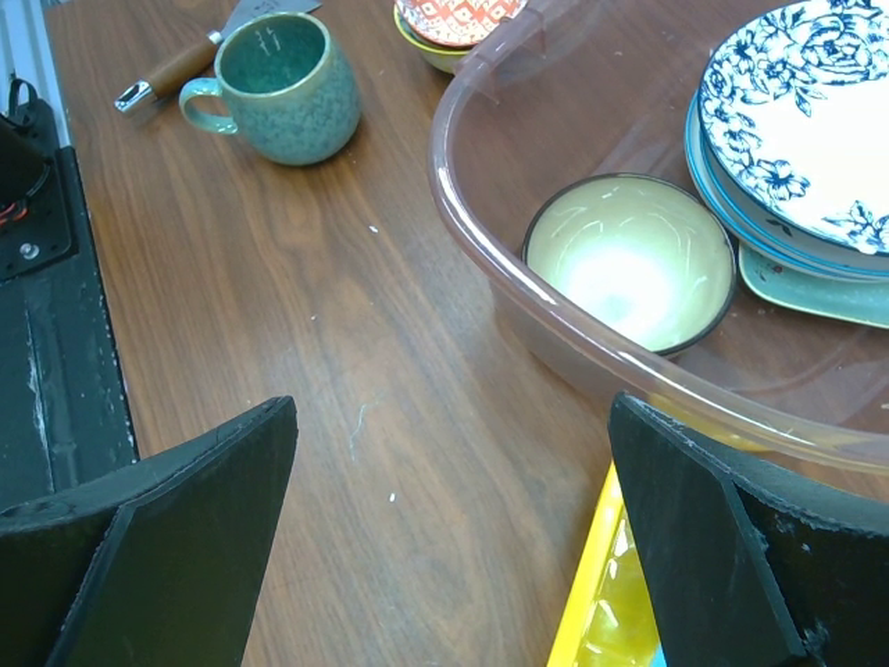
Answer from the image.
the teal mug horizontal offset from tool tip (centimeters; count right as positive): -15.7
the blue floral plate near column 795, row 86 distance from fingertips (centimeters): 37.1
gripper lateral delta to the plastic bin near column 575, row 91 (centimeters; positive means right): 10.7
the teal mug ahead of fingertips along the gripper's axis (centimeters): 38.5
